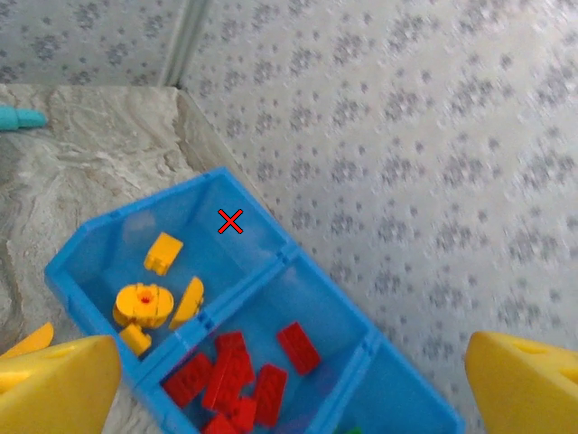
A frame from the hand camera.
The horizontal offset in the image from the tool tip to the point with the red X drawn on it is 0.086m left.
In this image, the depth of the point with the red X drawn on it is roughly 0.514m.
